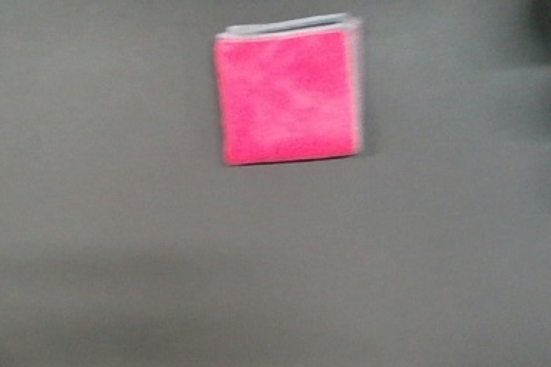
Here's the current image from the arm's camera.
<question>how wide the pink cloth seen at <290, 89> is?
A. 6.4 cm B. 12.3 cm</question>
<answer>B. 12.3 cm</answer>
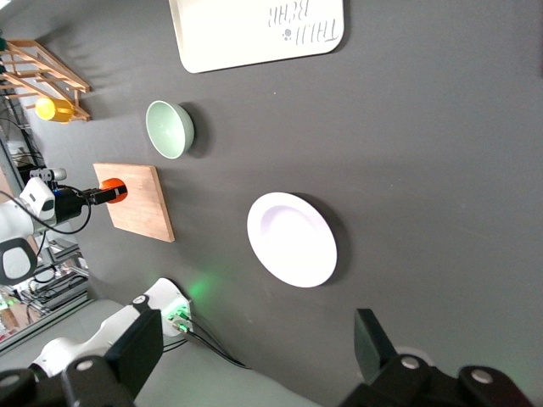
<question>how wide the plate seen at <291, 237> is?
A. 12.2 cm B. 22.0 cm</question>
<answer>B. 22.0 cm</answer>
